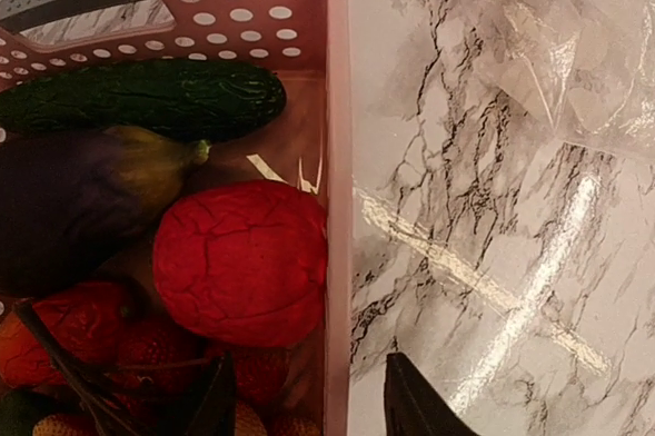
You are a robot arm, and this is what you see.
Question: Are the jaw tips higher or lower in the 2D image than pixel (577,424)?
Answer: higher

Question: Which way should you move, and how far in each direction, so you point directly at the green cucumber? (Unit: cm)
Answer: 6.8 cm to the left and 5.7 cm up

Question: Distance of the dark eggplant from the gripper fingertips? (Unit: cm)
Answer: 10.5 cm

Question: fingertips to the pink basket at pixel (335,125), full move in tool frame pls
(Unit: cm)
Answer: 0.6 cm to the right, 6.0 cm up and 2.6 cm forward

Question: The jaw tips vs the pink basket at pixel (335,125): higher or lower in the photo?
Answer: lower

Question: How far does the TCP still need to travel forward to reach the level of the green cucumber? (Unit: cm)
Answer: 8.1 cm

